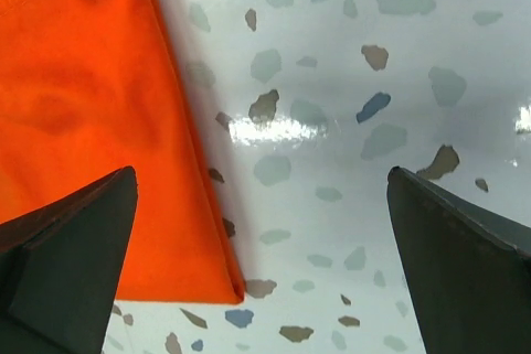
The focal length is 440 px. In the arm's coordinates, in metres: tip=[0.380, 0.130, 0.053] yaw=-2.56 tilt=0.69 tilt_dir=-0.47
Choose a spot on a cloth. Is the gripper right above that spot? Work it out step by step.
Cloth: pixel (41, 84)
Spot straight below the gripper: (299, 142)
Gap right in the image ≈ -0.125 m
Gap up in the image ≈ 0.020 m
Image right, in the arm's axes = (cos(yaw), sin(yaw)) = (cos(-2.56), sin(-2.56)) = (-0.836, -0.549)
Image up, in the arm's axes = (-sin(yaw), cos(yaw)) = (0.549, -0.836)
Move = gap right * image right + gap up * image up = -0.125 * (-0.836, -0.549) + 0.020 * (0.549, -0.836) = (0.115, 0.052) m
Target = tip + move = (0.380, 0.130) + (0.115, 0.052) = (0.495, 0.182) m
Length of the move = sqrt(0.115^2 + 0.052^2) = 0.126 m
Lined up (within 0.02 m)? 0.126 >= 0.02, so no
